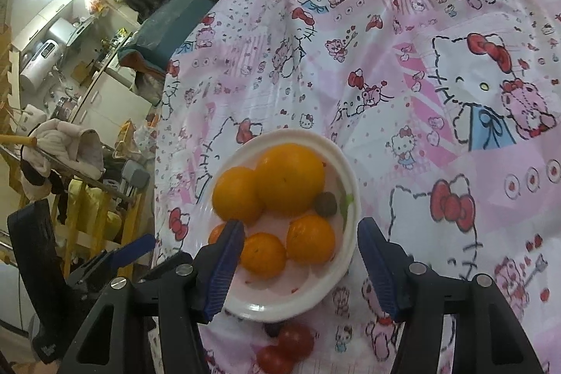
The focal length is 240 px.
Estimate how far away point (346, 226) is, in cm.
18.8
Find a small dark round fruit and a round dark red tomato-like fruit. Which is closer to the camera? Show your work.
Small dark round fruit: pixel (326, 206), depth: about 20.2 cm
Round dark red tomato-like fruit: pixel (296, 339), depth: about 15.9 cm
Depths: 15.9 < 20.2
Closer: round dark red tomato-like fruit
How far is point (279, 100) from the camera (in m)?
0.31
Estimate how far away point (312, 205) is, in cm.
21.1
